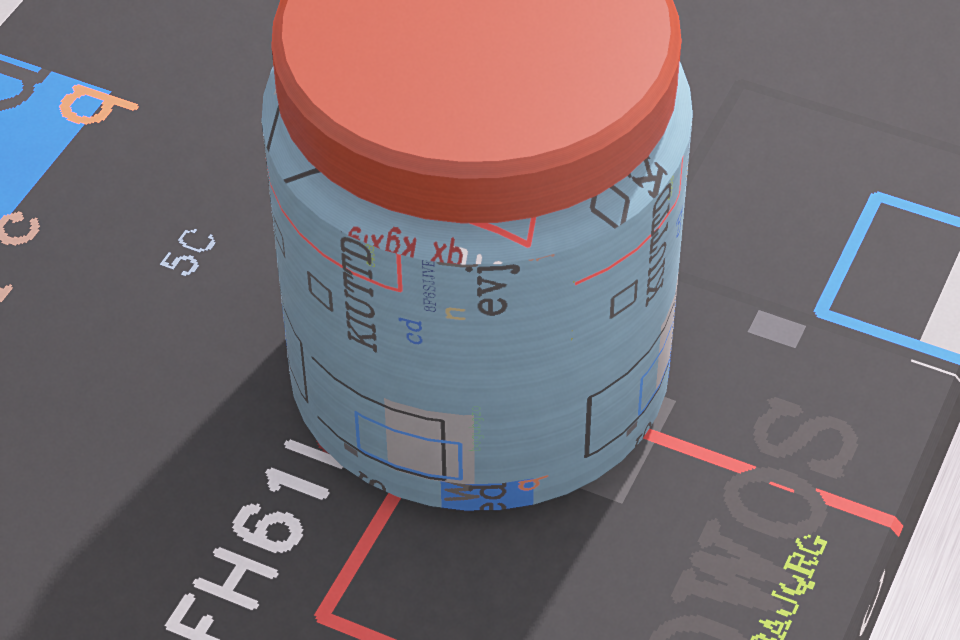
Out of the point at <679, 305> and the point at <573, 96>, the one further from the camera is the point at <679, 305>.
The vector from the point at <283, 100> to the jar at <477, 235> has a length of 4.2cm.
The photo places the jar at <477, 235> at a depth of 39.0cm.
